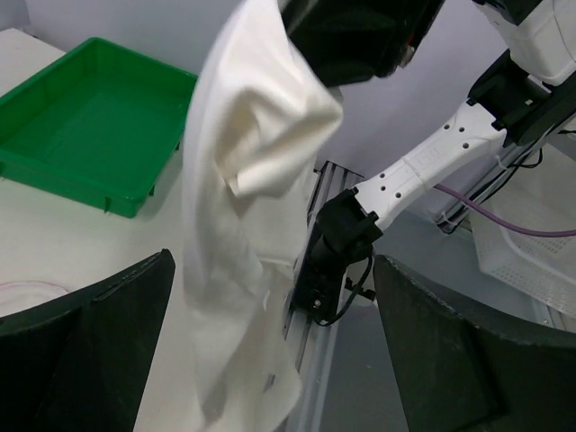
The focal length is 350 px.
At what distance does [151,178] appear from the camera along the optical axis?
503 millimetres

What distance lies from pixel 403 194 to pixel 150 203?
1.237 ft

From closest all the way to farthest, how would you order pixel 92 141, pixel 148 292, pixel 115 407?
pixel 115 407, pixel 148 292, pixel 92 141

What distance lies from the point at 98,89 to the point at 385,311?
2.411ft

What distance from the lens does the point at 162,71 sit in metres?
0.712

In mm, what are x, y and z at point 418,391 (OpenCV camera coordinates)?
(38, 50, 101)

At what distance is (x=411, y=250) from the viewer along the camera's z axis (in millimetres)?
705

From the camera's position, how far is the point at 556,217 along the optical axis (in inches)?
31.92

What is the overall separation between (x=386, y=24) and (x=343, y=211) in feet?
1.127

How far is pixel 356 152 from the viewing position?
766mm

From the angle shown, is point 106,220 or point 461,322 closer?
point 461,322

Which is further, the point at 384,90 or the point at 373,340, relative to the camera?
the point at 384,90

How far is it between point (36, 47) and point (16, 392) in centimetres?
86.6

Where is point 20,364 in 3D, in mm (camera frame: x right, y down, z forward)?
(-50, 27, 65)

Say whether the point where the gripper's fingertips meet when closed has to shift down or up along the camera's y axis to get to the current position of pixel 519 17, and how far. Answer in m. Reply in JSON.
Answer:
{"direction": "up", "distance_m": 0.167}

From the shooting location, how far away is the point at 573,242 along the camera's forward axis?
818 millimetres

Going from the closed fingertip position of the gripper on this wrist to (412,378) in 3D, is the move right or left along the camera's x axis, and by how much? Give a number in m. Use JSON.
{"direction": "right", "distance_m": 0.044}

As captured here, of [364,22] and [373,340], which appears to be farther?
[373,340]

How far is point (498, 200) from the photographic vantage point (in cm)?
75.1

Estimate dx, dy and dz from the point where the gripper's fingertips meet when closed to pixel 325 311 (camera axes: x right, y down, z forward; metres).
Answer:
(0.063, 0.120, 0.370)

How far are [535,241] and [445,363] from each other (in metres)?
0.907

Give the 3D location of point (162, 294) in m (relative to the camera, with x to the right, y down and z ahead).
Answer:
(-0.049, 0.030, 0.137)

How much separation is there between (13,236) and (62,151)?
17.0cm

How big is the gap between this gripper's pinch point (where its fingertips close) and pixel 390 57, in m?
0.105

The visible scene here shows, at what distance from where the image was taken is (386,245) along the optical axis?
686 millimetres

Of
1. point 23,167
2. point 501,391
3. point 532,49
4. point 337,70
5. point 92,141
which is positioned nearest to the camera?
point 501,391

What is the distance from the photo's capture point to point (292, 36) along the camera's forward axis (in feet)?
0.395
